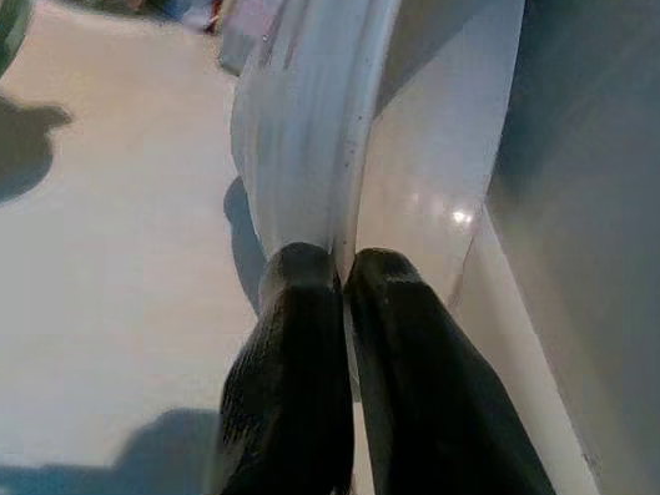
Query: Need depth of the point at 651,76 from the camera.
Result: Approximately 193 millimeters.
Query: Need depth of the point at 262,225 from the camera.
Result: Approximately 134 millimeters.
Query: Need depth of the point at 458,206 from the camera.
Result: Approximately 220 millimeters.
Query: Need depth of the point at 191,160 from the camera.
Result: Approximately 228 millimeters.
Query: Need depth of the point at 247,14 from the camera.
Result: Approximately 317 millimeters.
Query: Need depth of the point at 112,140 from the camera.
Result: Approximately 208 millimeters.
